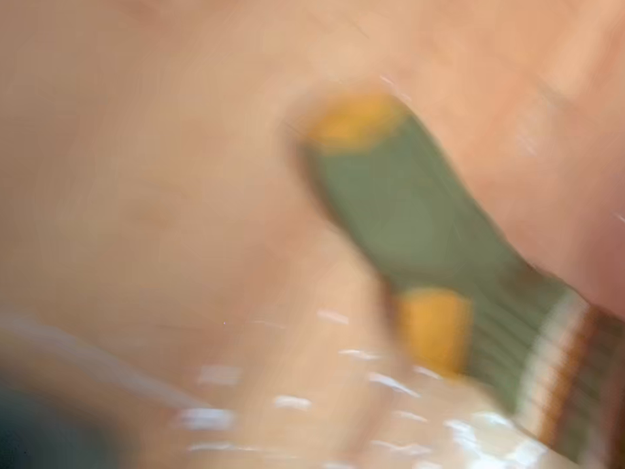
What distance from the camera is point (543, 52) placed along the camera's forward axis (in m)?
0.33

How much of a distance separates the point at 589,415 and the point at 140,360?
0.26 metres

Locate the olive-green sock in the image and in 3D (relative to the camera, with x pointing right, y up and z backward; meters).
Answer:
(416, 210), at (0.071, 0.015, -0.288)

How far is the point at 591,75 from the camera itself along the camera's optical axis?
315 mm

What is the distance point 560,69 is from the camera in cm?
31.9

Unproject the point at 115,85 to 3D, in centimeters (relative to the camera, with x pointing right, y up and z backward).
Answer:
(-11.6, 8.7, -33.4)

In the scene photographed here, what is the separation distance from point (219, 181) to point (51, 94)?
0.11m

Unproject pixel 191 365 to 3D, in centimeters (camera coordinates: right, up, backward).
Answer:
(-6.2, -6.9, -26.9)

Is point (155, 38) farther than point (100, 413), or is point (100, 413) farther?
point (155, 38)

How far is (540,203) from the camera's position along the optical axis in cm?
28.3

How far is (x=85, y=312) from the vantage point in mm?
284

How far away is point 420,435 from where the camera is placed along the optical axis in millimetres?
242

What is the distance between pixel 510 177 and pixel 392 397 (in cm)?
16.4

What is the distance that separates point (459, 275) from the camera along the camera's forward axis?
0.27m

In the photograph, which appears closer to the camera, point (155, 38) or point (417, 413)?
point (417, 413)

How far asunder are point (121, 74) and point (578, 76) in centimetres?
32.6

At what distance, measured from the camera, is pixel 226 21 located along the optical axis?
1.141 ft

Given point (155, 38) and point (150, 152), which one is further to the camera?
point (155, 38)
